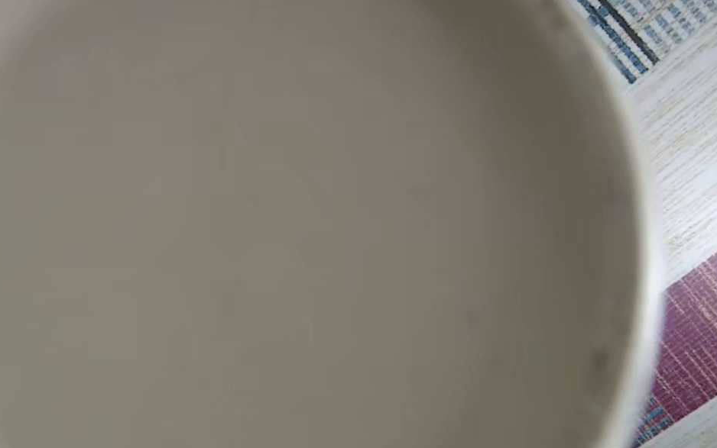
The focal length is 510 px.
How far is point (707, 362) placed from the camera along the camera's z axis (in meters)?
0.715

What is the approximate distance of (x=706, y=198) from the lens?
2.324 feet

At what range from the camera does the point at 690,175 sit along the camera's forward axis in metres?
0.708

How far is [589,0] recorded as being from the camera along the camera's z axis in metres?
0.701

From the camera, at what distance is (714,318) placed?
71.3cm

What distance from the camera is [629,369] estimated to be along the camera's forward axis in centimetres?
6.8

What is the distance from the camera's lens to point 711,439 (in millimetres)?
718
